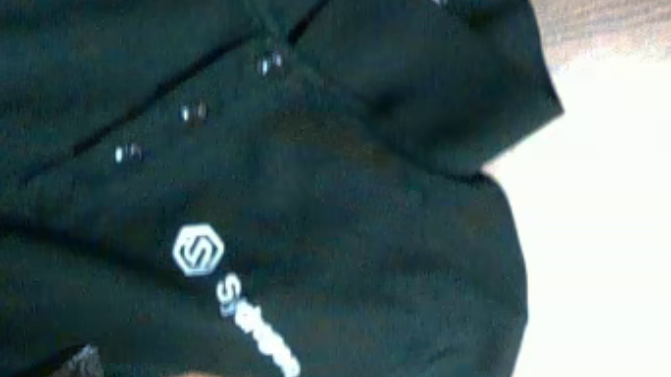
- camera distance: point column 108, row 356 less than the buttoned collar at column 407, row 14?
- No
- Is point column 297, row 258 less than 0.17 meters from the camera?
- No
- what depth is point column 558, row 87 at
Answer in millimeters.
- Roughly 311 millimeters.
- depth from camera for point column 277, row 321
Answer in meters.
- Approximately 0.348 meters.
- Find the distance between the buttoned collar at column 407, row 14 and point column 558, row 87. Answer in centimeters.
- 8.6 centimeters
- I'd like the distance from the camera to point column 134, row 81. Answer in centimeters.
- About 30.6 centimeters.
